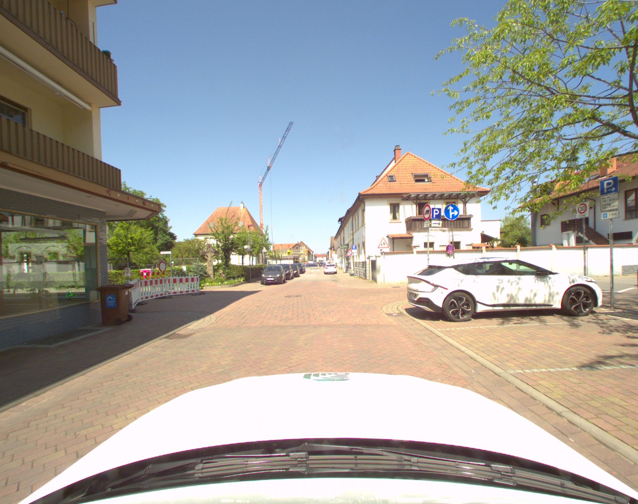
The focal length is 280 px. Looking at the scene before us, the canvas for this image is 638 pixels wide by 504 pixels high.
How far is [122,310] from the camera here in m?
7.69

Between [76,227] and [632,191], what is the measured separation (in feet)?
111

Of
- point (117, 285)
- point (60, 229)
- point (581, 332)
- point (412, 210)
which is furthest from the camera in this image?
point (412, 210)

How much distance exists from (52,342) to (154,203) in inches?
160

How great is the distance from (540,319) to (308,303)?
6972 mm

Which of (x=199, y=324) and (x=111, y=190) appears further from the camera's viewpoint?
(x=199, y=324)

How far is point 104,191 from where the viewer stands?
6.40 metres

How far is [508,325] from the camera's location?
6.23 meters

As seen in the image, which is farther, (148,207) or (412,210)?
(412,210)

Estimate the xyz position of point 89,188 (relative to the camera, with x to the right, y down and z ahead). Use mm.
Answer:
(-4738, -1278, 6015)

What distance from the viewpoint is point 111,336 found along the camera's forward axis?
250 inches

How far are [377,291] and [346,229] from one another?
28.7 metres

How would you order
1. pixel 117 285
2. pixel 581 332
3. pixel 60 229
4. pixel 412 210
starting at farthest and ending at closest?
pixel 412 210 > pixel 60 229 > pixel 117 285 > pixel 581 332

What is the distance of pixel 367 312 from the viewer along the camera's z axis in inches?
347

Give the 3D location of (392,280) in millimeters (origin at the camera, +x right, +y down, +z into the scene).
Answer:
(4837, 1881, 18431)

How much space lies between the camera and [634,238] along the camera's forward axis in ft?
68.9

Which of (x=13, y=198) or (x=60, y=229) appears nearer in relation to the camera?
(x=13, y=198)

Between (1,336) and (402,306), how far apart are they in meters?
9.83

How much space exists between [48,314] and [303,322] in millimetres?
5761

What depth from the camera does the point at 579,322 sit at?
608cm

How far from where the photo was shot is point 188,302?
12.4 meters

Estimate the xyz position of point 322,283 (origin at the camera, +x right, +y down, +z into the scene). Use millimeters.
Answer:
(259, 2420, 21887)

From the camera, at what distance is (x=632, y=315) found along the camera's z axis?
6.45 metres
